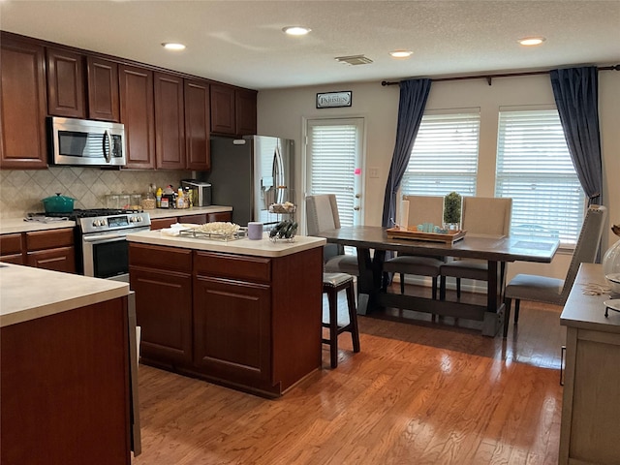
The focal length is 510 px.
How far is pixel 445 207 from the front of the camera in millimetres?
4184

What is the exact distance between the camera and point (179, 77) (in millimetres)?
5199

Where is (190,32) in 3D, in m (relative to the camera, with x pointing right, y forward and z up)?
(-0.84, 3.60, 1.40)

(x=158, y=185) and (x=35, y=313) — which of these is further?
(x=158, y=185)

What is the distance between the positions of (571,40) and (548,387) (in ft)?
8.03

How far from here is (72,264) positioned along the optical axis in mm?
3982

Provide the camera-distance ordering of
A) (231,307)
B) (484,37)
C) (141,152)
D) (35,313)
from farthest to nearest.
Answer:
(141,152)
(484,37)
(231,307)
(35,313)

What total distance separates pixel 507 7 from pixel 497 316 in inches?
87.3

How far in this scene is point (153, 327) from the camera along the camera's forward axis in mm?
3203

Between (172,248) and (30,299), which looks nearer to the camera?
(30,299)

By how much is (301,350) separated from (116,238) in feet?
6.74

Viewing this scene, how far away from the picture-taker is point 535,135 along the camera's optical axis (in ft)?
16.2

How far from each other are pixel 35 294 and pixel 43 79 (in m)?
2.99

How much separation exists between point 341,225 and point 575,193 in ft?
8.09

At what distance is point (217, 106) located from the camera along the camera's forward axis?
5719 mm

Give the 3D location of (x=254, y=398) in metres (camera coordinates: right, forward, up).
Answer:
(-0.31, 2.86, -0.93)

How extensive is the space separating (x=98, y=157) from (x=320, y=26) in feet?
7.30

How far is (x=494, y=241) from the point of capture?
4.01 m

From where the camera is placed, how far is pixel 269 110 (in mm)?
6320

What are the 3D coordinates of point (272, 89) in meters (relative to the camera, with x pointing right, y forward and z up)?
(-0.45, 6.24, 1.74)

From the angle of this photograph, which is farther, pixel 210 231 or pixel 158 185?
pixel 158 185

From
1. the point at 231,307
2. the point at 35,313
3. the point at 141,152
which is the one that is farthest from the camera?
the point at 141,152

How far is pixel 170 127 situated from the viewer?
5.16 metres
